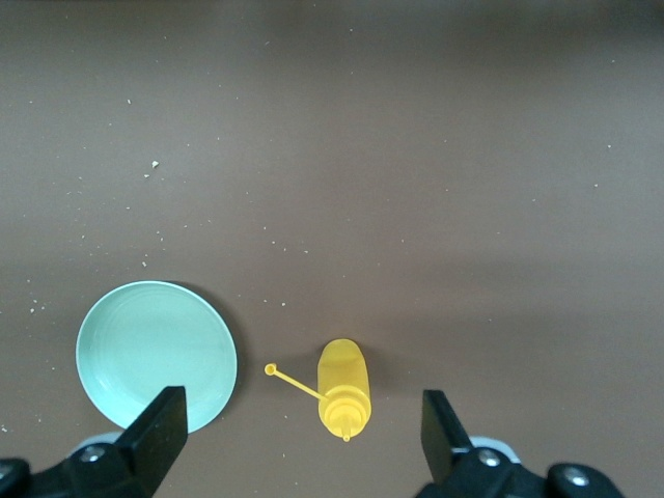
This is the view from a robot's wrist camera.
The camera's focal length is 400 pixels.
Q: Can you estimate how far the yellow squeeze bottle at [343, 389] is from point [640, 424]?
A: 41.4 centimeters
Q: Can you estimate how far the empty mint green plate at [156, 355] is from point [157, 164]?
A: 23.8 centimeters
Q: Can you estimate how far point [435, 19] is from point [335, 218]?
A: 25.2 centimeters
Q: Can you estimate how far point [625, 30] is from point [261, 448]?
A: 66.3 centimeters
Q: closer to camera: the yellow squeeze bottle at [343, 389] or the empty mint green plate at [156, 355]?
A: the yellow squeeze bottle
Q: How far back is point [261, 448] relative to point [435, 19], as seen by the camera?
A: 7.3 centimeters
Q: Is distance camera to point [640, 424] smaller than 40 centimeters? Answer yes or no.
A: no
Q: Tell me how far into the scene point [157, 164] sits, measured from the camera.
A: 48.0 centimeters
